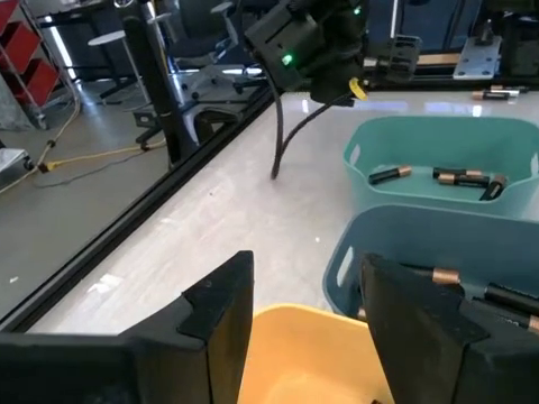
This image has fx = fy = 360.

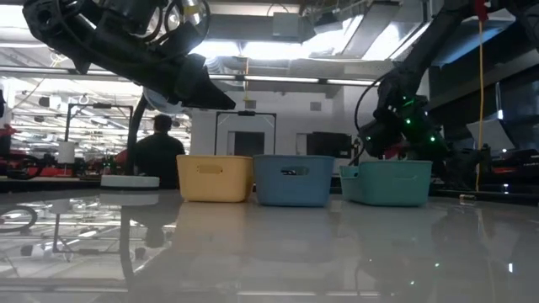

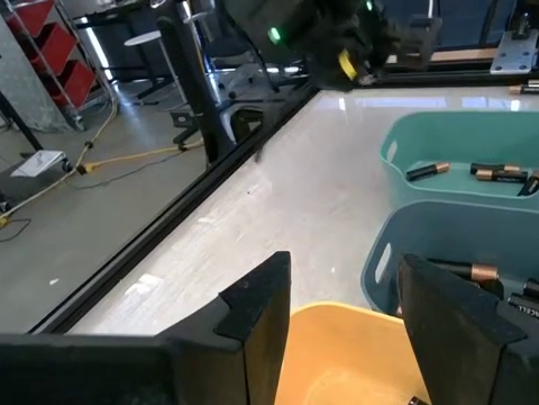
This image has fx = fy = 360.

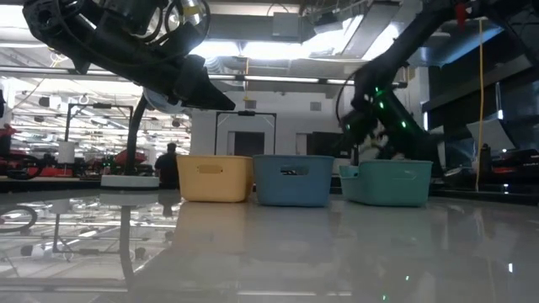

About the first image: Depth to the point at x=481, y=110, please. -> 0.472 m.
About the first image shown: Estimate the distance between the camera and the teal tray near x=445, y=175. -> 0.359 m.
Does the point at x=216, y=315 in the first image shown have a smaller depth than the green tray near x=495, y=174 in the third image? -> Yes.
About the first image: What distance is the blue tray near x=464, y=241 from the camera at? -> 0.251 m.
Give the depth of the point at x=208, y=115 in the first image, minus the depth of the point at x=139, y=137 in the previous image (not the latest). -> -2.806 m.
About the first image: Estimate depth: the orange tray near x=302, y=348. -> 0.223 m.
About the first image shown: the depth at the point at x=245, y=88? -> 3.366 m.
